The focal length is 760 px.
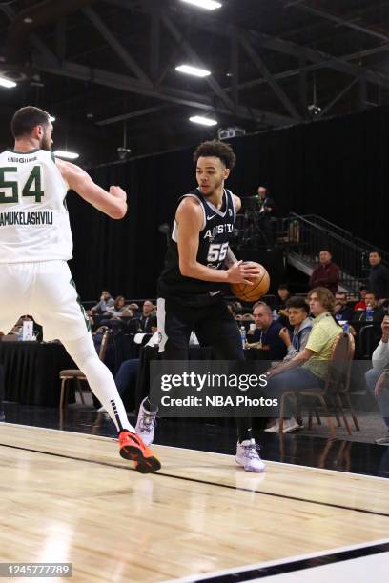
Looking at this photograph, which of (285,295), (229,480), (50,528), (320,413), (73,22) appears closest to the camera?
(50,528)

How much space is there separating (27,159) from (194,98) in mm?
14515

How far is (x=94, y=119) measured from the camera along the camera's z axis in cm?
2058

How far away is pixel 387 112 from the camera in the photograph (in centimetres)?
1497

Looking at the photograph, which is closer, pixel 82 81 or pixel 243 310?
pixel 243 310

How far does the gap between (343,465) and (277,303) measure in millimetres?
9409

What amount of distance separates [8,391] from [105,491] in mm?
6416

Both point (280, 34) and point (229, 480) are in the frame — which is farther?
point (280, 34)

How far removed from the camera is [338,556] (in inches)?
86.2

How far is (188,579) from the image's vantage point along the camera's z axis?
1923 millimetres

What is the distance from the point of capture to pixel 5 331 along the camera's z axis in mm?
3512

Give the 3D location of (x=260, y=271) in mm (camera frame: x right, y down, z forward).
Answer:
(333, -103, 3840)

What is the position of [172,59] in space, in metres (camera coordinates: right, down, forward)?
(-0.44, -4.58, 15.05)

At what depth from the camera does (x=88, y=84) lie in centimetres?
1811

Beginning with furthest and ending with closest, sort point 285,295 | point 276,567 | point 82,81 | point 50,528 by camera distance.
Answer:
point 82,81 > point 285,295 > point 50,528 > point 276,567

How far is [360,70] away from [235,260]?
13.9 metres

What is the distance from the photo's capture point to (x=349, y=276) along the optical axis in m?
15.2

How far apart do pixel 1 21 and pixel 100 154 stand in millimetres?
6642

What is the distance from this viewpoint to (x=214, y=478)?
3600 mm

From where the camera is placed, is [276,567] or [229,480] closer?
[276,567]

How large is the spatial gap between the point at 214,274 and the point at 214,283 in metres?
0.15

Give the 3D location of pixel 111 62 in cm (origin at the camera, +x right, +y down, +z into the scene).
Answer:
(-185, -507, 1691)

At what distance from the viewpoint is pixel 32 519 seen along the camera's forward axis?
2.59m
